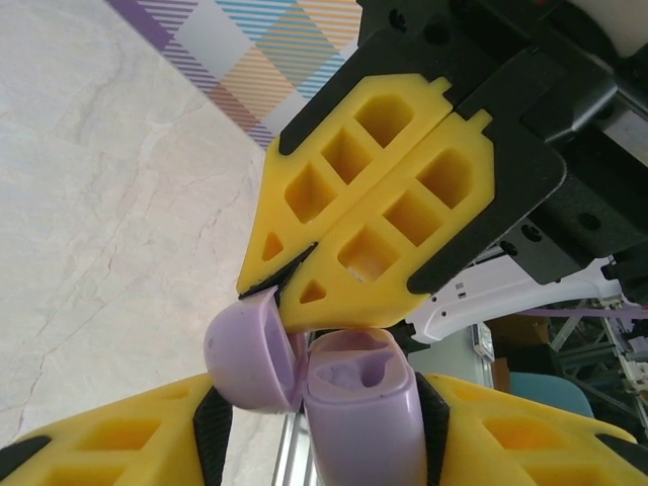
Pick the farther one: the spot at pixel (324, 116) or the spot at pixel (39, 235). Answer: The spot at pixel (39, 235).
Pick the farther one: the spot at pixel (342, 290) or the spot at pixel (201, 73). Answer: The spot at pixel (201, 73).
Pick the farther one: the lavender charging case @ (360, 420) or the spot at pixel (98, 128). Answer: The spot at pixel (98, 128).
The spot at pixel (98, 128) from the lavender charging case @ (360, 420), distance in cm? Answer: 45.0 centimetres.
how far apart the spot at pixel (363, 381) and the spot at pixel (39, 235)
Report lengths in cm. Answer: 35.5 centimetres.
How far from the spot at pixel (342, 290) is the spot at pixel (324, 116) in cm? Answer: 3.8 centimetres.
